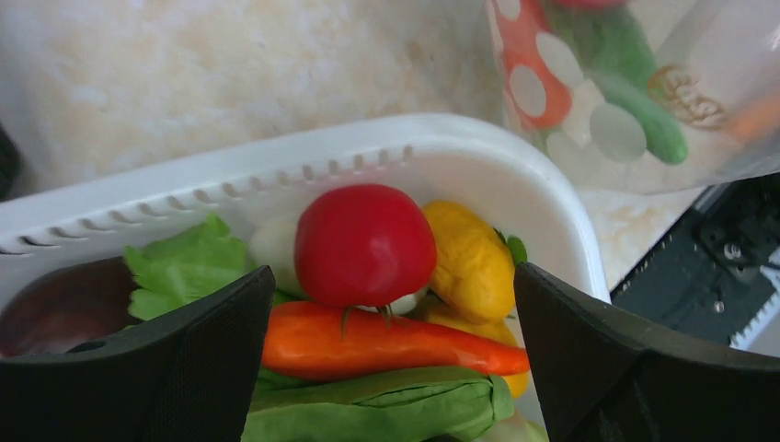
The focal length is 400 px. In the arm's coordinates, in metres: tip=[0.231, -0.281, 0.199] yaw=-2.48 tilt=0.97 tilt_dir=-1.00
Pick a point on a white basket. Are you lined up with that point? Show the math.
White basket: pixel (448, 157)
Spot straight below the gripper: (384, 269)
Error right in the image ~ 0.030 m
Error up in the image ~ 0.054 m
Image right, in the arm's axes = (cos(yaw), sin(yaw)) = (cos(-2.48), sin(-2.48)) = (-0.789, -0.614)
Image up, in the arm's axes = (-sin(yaw), cos(yaw)) = (0.614, -0.789)
Move = error right * image right + error up * image up = 0.030 * (-0.789, -0.614) + 0.054 * (0.614, -0.789) = (0.009, -0.061) m
Target = tip + move = (0.231, -0.281) + (0.009, -0.061) = (0.240, -0.342) m
Distance to move = sqrt(0.009**2 + (-0.061)**2) = 0.062 m
Lined up (within 0.02 m)? 0.062 >= 0.02, so no
